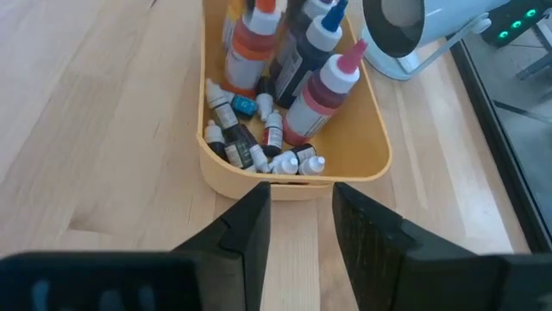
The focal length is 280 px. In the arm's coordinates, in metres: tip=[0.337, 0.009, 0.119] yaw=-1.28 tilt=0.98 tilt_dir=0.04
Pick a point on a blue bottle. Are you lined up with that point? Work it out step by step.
Blue bottle: at (316, 43)
Where the gripper would land, going straight down: (230, 269)
Offset right in the image ≈ 0.037 m
Offset up in the image ≈ 0.162 m
Image right, in the arm's axes = (cos(yaw), sin(yaw)) = (cos(-1.28), sin(-1.28)) = (0.287, -0.958)
Image up, in the arm's axes = (-sin(yaw), cos(yaw)) = (0.958, 0.287)
Move = offset right × image right + offset up × image up = 0.037 × (0.287, -0.958) + 0.162 × (0.958, 0.287) = (0.166, 0.011) m
Goal = tip + move = (0.337, 0.009) + (0.166, 0.011) = (0.503, 0.020) m
Distance to move = √(0.166² + 0.011²) = 0.166 m
Lined up (within 0.02 m)? 0.166 ≥ 0.02, so no
